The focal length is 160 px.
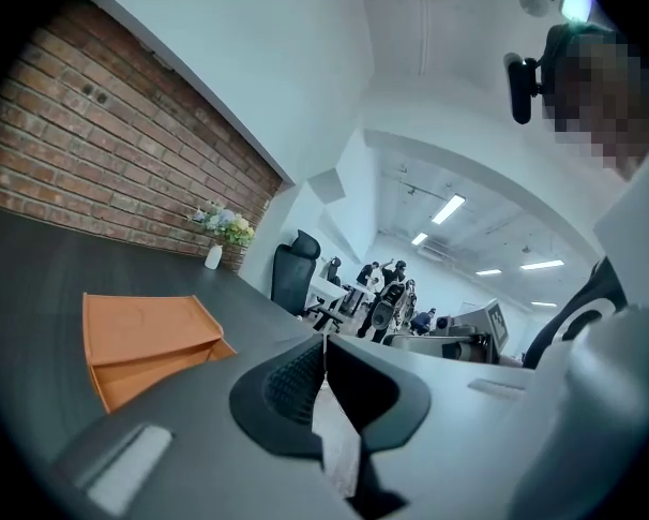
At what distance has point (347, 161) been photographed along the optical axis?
3.554ft

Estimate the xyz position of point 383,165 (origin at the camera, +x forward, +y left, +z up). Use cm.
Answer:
(272.5, -113.0, 180.3)

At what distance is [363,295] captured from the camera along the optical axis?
4385mm

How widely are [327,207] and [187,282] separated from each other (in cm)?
131.8

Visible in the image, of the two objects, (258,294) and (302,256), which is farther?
(302,256)

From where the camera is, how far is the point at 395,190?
10.854 feet

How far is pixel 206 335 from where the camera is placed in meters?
0.247

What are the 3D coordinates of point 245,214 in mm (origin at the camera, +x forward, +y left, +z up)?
(944, 497, 285)

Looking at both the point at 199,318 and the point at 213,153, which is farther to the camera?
the point at 213,153

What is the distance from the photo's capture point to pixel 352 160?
1156mm

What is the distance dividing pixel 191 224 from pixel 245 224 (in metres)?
0.278

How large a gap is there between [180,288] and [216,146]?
652 millimetres

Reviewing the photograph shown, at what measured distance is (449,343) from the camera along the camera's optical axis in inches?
4.88

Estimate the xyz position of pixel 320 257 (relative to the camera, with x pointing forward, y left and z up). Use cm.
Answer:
(243.1, 5.7, 3.3)

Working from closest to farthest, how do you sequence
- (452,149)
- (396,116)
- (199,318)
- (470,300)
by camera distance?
(199,318), (452,149), (396,116), (470,300)

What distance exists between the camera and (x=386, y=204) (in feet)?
13.375

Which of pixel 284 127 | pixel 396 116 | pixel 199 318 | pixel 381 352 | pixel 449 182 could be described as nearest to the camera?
pixel 381 352

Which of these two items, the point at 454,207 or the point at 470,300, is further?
the point at 470,300

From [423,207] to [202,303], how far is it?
427.7 cm

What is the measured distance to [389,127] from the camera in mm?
1030

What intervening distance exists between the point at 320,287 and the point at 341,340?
1.510 m

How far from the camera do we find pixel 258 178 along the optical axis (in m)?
0.896

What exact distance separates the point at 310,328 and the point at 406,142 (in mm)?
1462
